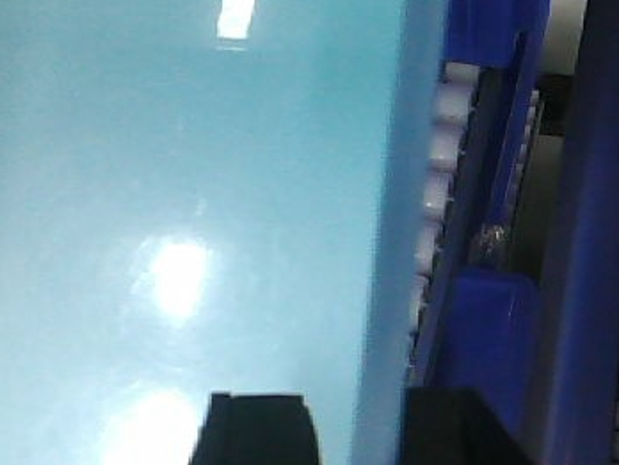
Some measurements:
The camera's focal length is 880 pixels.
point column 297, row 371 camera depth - 213 millimeters
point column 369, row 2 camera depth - 231 millimeters
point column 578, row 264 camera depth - 467 millimeters
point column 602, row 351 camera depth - 443 millimeters
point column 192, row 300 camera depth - 216 millimeters
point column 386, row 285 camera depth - 124 millimeters
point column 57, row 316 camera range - 219 millimeters
